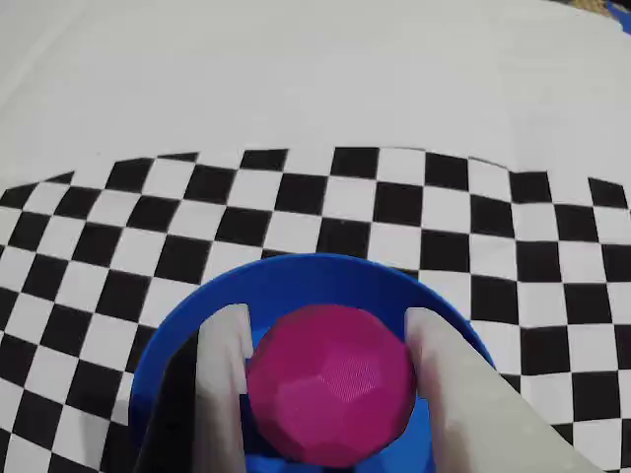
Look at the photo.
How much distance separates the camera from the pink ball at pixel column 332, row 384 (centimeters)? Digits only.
9.8
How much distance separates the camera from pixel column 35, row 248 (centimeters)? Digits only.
19.7
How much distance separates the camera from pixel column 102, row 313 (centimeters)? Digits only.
18.3
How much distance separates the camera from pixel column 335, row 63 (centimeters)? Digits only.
27.6
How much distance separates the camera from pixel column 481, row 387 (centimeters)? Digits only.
8.5
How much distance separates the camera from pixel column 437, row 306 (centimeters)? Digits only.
15.3
